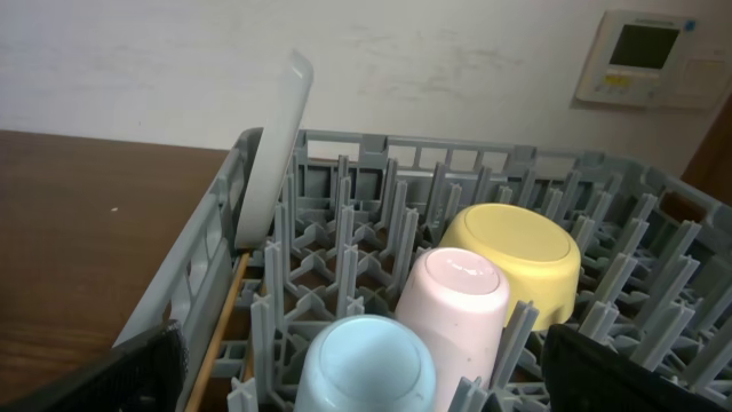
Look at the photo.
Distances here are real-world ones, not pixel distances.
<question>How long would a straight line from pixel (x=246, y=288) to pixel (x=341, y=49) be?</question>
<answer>Estimated: 38.8 cm.</answer>
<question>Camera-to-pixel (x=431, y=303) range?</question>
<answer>Around 20.5 cm.</answer>
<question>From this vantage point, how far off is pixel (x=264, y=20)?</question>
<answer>That's 53.2 cm.</answer>
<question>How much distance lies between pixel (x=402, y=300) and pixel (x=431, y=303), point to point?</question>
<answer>Close to 3.0 cm.</answer>
